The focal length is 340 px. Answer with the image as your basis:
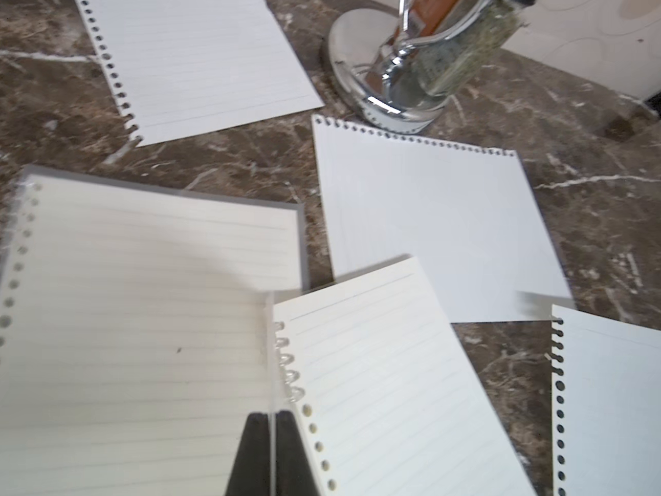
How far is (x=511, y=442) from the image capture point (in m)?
0.283

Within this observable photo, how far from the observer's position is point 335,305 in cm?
25.4

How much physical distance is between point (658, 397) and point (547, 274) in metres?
0.133

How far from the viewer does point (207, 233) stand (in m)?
0.225

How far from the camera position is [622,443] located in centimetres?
33.4

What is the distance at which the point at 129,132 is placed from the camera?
8.97 inches

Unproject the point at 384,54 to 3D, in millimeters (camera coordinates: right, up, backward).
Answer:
(51, 186, -362)

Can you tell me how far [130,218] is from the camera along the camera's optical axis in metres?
0.202

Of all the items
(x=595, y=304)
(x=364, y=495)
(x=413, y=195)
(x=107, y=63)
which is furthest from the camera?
(x=595, y=304)

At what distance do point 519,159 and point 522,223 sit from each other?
8.6 centimetres

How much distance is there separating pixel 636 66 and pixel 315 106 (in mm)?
602

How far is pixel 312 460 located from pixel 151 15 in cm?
34.8

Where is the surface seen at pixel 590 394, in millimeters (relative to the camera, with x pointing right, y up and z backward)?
(211, -114, -338)

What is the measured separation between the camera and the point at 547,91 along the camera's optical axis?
1.739 ft

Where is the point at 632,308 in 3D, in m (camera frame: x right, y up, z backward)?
(0.297, -0.055, -0.414)

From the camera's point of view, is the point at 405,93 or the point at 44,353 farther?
the point at 405,93

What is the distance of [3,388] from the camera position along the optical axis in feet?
0.478

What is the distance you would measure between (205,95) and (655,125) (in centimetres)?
69.9

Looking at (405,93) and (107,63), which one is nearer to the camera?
(107,63)

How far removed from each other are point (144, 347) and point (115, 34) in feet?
0.786

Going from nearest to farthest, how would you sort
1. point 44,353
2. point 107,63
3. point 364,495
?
point 44,353 < point 364,495 < point 107,63

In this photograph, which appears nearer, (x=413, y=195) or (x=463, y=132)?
(x=413, y=195)

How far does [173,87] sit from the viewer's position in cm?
25.8
